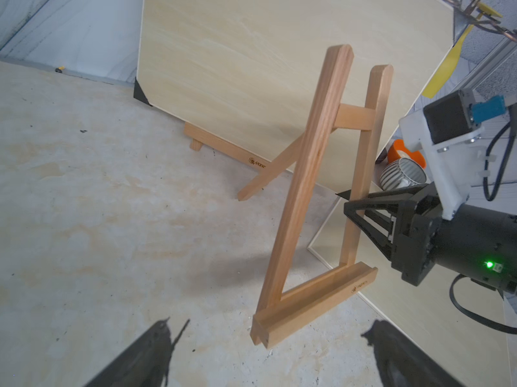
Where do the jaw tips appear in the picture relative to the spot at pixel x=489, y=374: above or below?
above
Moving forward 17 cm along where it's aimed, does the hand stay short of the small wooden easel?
no
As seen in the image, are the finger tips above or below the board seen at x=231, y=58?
below
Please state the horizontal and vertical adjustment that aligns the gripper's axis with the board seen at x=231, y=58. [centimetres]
left: 5.3 cm and up: 12.6 cm
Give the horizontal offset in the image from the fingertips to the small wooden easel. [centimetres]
right: 1.9 cm
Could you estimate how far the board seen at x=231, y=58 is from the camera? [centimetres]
33.7 cm
